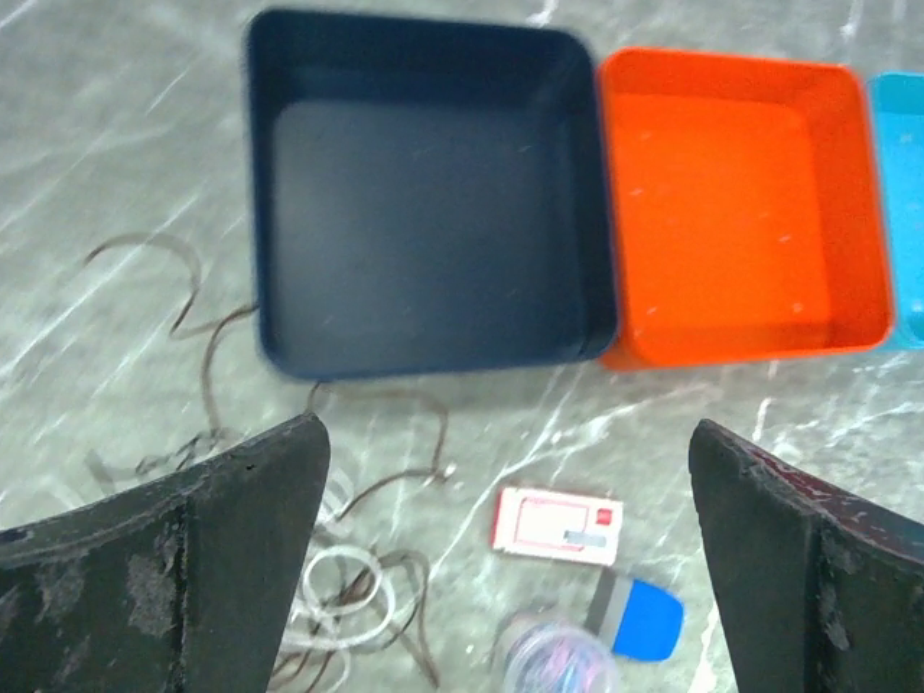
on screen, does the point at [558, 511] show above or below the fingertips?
below
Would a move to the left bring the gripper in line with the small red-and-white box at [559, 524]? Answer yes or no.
no
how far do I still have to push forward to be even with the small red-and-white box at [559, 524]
approx. 69 mm
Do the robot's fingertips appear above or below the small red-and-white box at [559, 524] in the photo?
above
